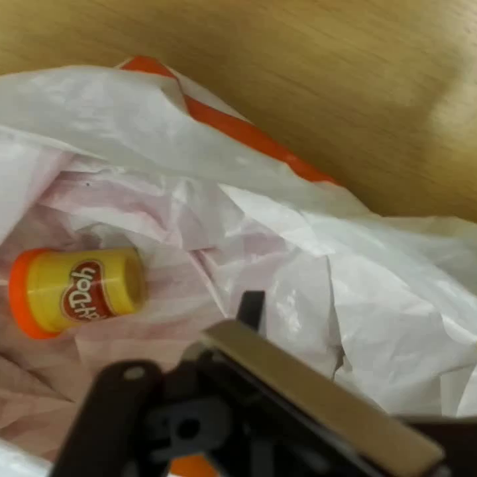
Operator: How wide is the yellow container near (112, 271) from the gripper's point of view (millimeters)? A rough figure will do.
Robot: 40 millimetres
